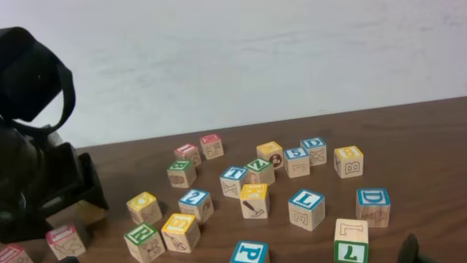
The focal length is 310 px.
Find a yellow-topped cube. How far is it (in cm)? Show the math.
Location: (254, 193)
Opposite edges: (254, 184), (254, 218)
Size in pixels = 218 - 184 = 34 px
Real size ~ 4.0 cm
Depth = focal length * real size / size in pixels = 310 * 4.0 / 34 = 36.5 cm
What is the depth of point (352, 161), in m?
0.407
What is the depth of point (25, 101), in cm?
27.0
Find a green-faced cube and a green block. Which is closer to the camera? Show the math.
Green-faced cube: pixel (143, 239), depth ~ 32.9 cm
Green block: pixel (350, 251), depth ~ 28.9 cm
Depths: 28.9 < 32.9
Closer to the camera: green block
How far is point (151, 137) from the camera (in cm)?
64.3
